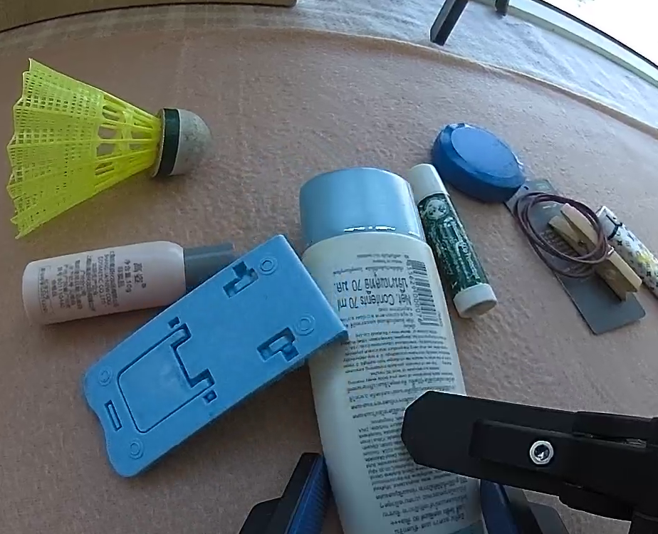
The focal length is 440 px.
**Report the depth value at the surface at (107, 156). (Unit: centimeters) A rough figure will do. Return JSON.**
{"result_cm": 14}

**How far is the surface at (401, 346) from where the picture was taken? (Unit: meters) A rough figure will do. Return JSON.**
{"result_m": 0.12}

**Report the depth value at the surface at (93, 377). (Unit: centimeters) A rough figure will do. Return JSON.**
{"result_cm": 12}

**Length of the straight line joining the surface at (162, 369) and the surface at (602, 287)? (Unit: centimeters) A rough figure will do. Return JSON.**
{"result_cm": 21}

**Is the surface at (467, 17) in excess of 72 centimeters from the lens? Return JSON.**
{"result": false}

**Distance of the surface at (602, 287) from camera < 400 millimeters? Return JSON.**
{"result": true}

